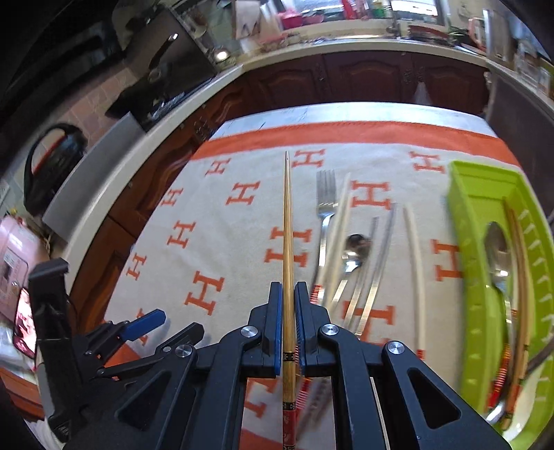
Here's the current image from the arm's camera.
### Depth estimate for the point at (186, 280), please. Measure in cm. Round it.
About 24 centimeters.

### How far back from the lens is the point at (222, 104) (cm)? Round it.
About 66 centimeters.

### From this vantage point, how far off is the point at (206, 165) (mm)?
About 385 millimeters.

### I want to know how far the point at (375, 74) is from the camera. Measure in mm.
About 606 millimeters.

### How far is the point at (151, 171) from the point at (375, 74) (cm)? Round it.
About 87 centimeters.

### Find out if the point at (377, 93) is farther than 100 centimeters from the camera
No.

